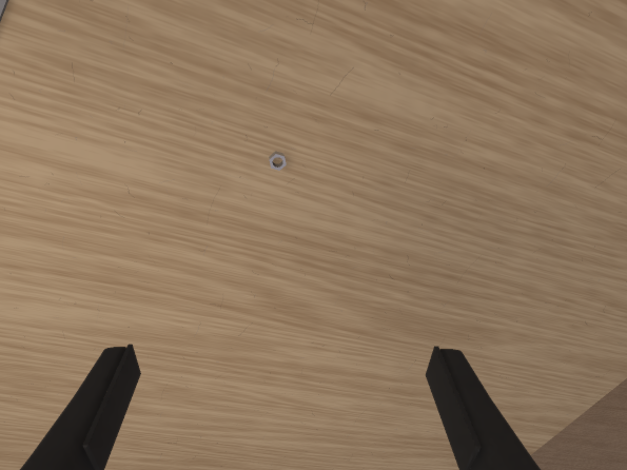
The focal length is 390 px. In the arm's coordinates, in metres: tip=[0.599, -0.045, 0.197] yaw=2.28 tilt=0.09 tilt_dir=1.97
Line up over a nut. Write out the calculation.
Nut: pixel (277, 165)
Going straight down, the gripper lands at: (264, 151)
Error right in the image ≈ 0.008 m
Error up in the image ≈ -0.009 m
Image right, in the arm's axes = (cos(yaw), sin(yaw)) = (cos(2.28), sin(2.28)) = (-0.651, 0.759)
Image up, in the arm's axes = (-sin(yaw), cos(yaw)) = (-0.759, -0.651)
Move = error right × image right + error up × image up = 0.008 × (-0.651, 0.759) + (-0.009) × (-0.759, -0.651) = (0.002, 0.012) m
New position = tip + move = (0.599, -0.045) + (0.002, 0.012) = (0.601, -0.033) m
Distance to move = √(0.002² + 0.012²) = 0.012 m
Lined up before moving (within 0.02 m)? 0.012 < 0.02, so yes
